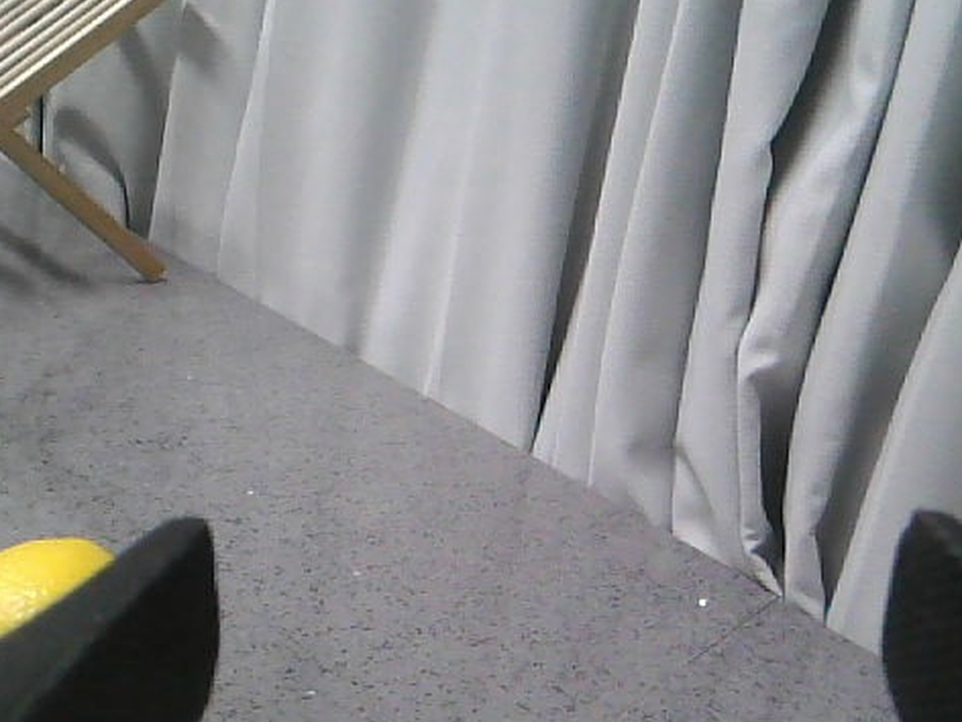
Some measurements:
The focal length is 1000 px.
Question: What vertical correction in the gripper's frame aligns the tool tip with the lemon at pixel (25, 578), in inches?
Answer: 5 inches down

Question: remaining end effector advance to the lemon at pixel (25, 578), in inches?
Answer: 8 inches

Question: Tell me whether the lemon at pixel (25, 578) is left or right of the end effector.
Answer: left

